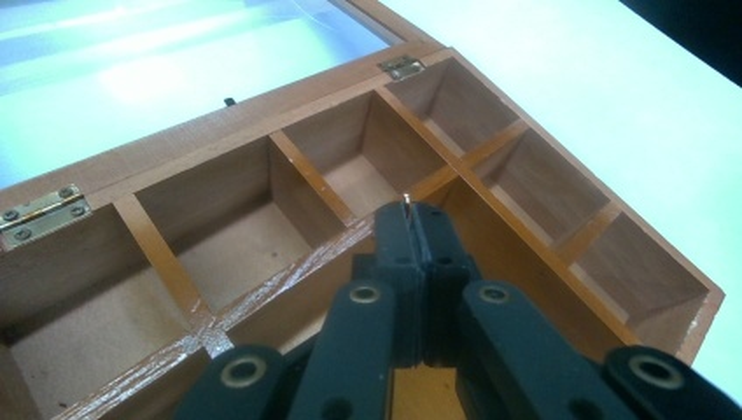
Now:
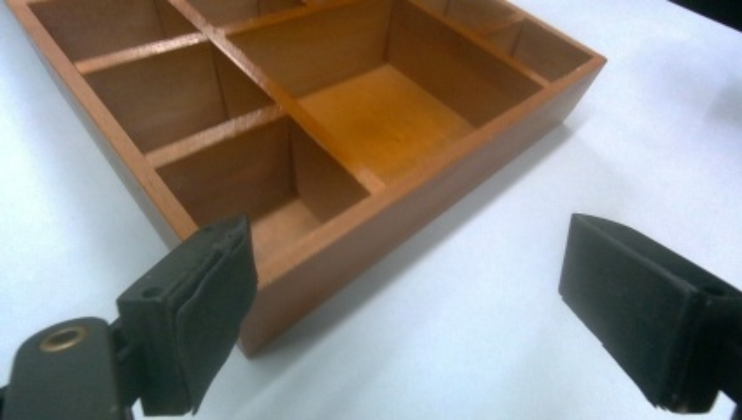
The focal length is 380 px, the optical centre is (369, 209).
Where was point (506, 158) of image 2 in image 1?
out of view
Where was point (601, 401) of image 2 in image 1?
out of view
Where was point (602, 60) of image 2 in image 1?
[721, 295]
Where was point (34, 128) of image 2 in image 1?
out of view
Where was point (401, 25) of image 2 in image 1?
[461, 211]
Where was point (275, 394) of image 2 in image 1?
out of view
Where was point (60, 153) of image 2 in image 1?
out of view
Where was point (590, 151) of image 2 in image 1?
hidden
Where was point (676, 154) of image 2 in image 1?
out of view
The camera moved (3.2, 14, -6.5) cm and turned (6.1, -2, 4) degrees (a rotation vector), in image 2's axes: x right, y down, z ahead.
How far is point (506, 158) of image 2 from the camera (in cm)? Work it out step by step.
Same point in image 1: out of view, so can't triangulate
Depth ≈ 22.0 cm
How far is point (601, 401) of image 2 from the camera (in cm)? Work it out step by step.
Same point in image 1: out of view, so can't triangulate
Depth ≈ 15.6 cm
